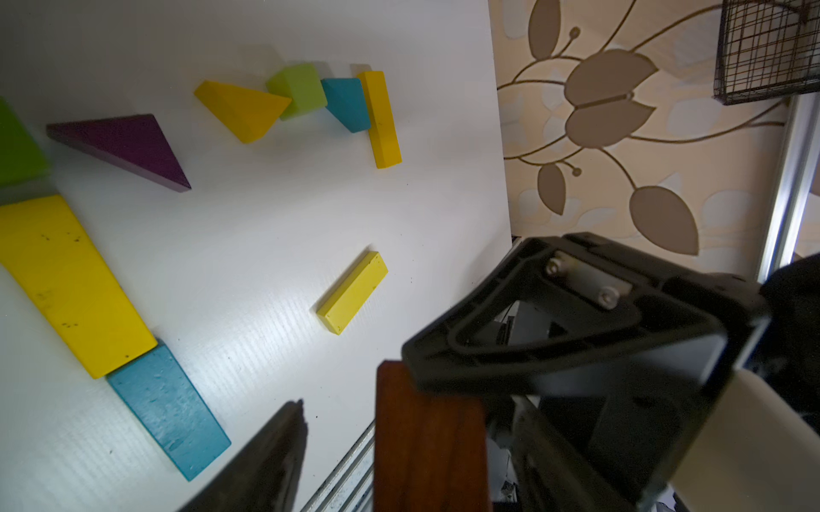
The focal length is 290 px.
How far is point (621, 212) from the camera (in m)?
0.571
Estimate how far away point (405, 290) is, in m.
0.377
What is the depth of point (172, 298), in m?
0.190
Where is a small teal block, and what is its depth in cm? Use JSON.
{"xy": [152, 385], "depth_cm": 17.4}
